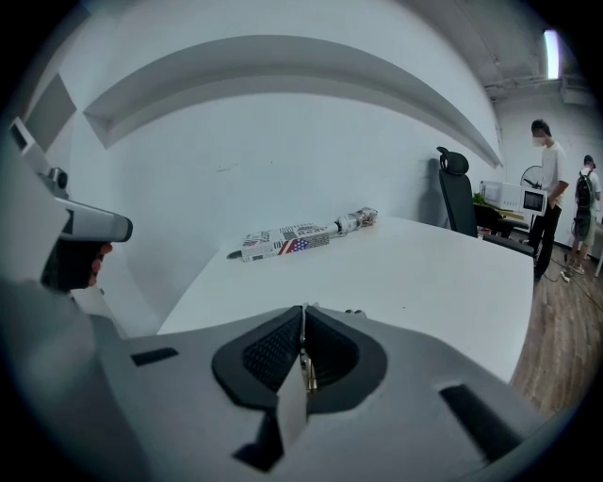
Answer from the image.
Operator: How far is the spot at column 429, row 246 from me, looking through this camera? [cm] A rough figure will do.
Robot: 31 cm.
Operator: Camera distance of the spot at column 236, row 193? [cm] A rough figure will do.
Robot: 48 cm.
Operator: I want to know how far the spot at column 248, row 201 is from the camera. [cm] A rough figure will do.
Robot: 49 cm.
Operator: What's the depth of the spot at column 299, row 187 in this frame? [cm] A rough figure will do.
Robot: 53 cm.
